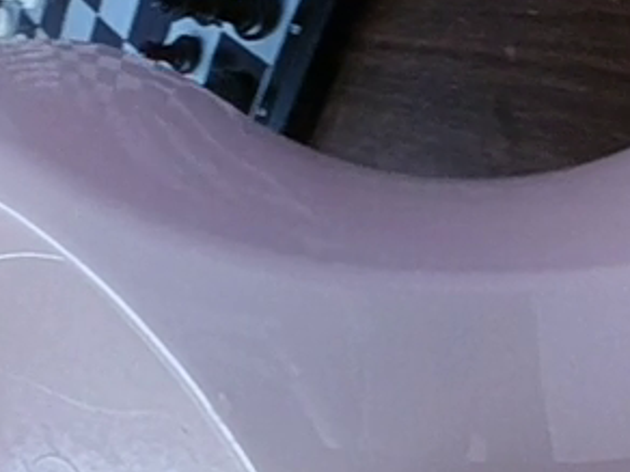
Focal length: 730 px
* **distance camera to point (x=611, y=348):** 3 inches
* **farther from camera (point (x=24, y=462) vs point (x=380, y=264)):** point (x=24, y=462)
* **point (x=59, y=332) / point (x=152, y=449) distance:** 1 inch
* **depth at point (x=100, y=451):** 5 inches
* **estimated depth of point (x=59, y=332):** 5 inches
